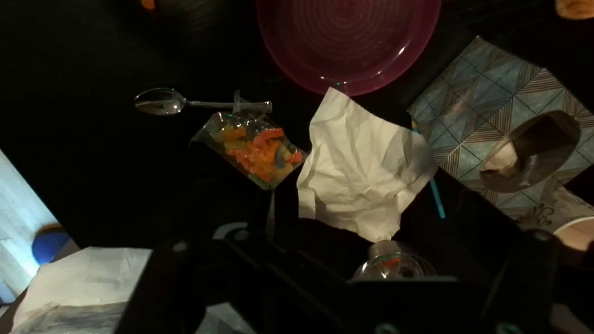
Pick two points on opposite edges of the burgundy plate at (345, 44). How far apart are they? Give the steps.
Physical size ≈ 16.5 cm
Opposite edges: (267, 48), (423, 48)
Size in the image = 423 - 267 = 156 px
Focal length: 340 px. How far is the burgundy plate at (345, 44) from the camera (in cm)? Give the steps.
Depth = focal length * physical size / size in the image = 340 * 16.5 / 156 = 36.0 cm
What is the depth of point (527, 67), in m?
0.271
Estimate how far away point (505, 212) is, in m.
0.327
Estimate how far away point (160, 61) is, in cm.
39.6
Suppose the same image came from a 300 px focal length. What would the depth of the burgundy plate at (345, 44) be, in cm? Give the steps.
Depth = focal length * physical size / size in the image = 300 * 16.5 / 156 = 31.7 cm
